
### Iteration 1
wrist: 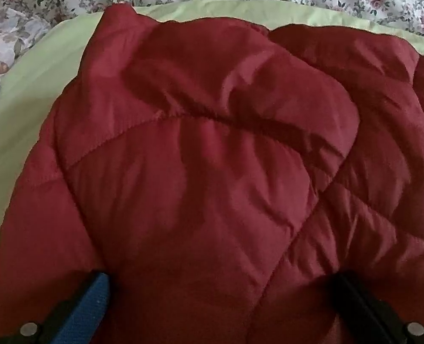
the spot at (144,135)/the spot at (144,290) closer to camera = The spot at (144,290).

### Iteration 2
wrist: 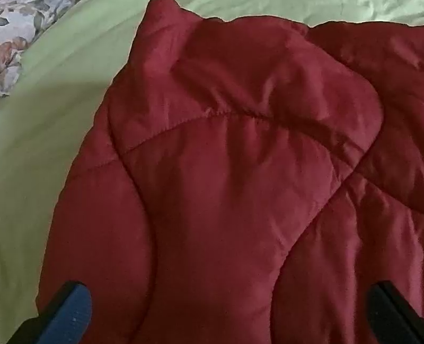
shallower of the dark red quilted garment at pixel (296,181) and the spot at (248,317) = The spot at (248,317).
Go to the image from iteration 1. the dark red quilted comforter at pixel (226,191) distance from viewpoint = 4 inches.
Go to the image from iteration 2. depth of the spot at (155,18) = 10 inches.
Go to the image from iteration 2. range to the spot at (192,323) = 5 inches.
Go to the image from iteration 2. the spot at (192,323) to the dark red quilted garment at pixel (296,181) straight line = 3 inches.
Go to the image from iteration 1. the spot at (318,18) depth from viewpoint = 15 inches.
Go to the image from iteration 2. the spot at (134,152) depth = 8 inches.
